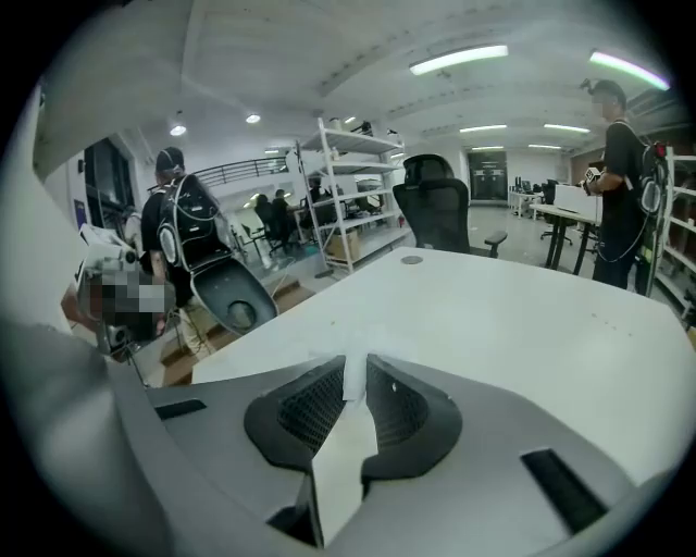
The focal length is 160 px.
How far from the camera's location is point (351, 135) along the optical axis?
176.1cm

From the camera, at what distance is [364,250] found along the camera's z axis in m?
2.519

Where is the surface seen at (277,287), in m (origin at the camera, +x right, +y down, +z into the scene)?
(-0.936, 0.136, 1.869)

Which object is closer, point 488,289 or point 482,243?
point 488,289

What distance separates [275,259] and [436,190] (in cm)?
275.4

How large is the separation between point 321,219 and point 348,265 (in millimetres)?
916

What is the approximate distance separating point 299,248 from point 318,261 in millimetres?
758

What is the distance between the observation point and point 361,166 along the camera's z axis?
82.38 inches

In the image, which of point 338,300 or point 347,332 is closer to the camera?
point 347,332

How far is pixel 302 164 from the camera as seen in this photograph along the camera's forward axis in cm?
195.3

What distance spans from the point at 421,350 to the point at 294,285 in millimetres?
1964

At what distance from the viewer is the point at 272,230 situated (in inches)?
112.07

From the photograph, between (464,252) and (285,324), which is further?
(464,252)

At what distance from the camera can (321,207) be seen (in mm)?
2443

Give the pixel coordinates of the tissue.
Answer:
[356,375]

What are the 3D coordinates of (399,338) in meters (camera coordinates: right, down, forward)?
(0.056, 0.080, 0.199)

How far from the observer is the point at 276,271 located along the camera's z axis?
2.170 m

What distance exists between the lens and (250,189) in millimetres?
4394
